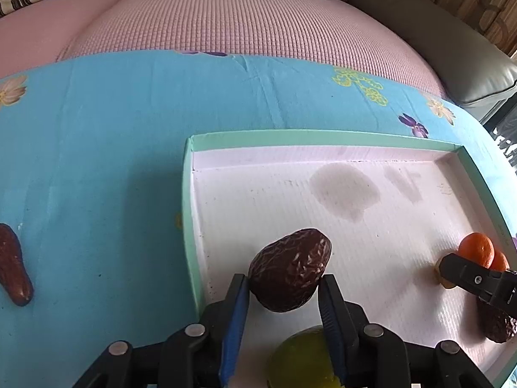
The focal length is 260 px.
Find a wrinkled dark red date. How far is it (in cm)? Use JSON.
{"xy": [283, 274], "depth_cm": 11.1}
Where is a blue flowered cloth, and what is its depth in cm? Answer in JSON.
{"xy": [69, 152], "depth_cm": 13.8}
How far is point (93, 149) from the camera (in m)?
0.146
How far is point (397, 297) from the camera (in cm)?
15.6
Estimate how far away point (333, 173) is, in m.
0.192
